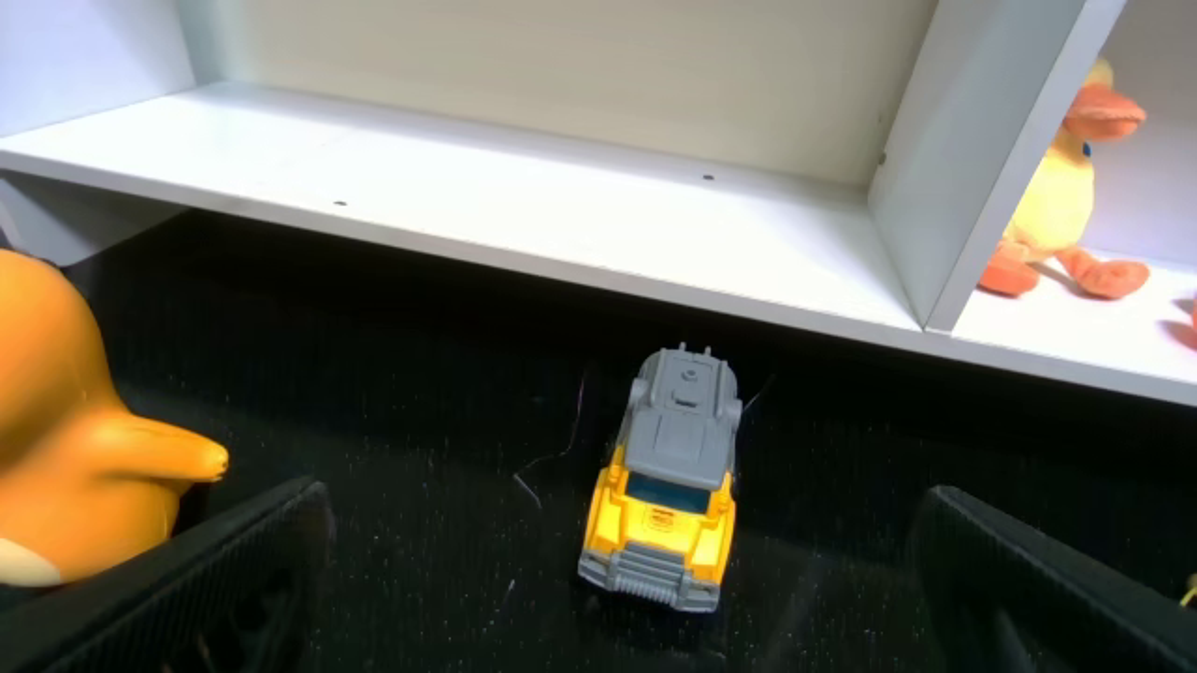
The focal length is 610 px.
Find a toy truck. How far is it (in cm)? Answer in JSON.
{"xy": [663, 505], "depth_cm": 24.0}
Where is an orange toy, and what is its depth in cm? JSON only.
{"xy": [101, 466], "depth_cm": 20.7}
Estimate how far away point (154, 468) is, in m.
0.219
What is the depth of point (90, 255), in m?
0.440
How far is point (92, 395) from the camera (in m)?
0.200
